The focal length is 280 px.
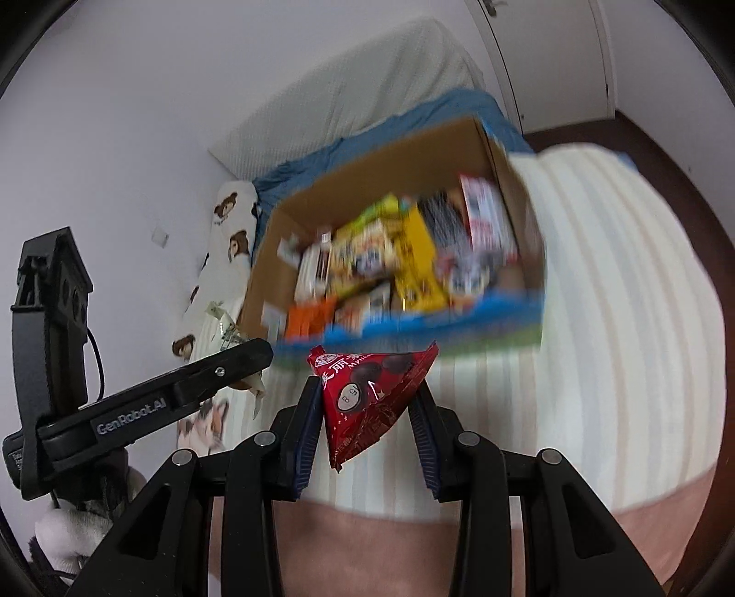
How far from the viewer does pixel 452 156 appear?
1.015 feet

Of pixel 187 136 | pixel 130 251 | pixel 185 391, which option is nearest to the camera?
pixel 185 391

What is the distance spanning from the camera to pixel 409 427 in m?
0.270

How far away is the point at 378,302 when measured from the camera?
32.7cm

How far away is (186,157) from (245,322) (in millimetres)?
1480

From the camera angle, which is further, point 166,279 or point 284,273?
point 166,279

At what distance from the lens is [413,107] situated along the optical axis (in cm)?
116.6

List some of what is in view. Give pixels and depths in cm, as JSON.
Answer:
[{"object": "wall switch plate", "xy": [159, 238], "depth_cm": 101.8}]

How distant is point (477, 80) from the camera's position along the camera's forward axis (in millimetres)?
1020

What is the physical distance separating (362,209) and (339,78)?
3.902ft

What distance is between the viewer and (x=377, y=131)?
46.79 inches

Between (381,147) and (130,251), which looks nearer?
(381,147)

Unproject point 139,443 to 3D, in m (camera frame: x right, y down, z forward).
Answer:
(-0.825, 0.483, 0.697)

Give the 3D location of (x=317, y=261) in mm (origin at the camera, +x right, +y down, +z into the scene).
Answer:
(-68, -70, 391)

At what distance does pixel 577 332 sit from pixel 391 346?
0.178 meters

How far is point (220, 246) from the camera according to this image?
121.4 centimetres

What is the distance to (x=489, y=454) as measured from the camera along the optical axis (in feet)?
0.224

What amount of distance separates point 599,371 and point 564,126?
1.879 meters
